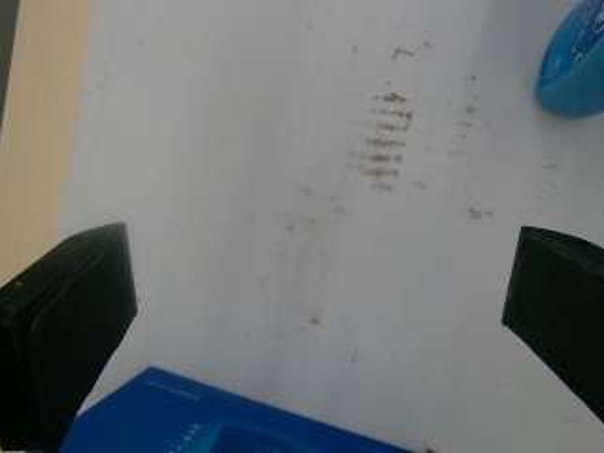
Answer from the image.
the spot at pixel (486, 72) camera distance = 299 millimeters
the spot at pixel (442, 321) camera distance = 313 millimeters
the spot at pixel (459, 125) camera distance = 304 millimeters
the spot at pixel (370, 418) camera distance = 325 millimeters
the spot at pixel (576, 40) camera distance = 243 millimeters
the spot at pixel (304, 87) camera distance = 317 millimeters
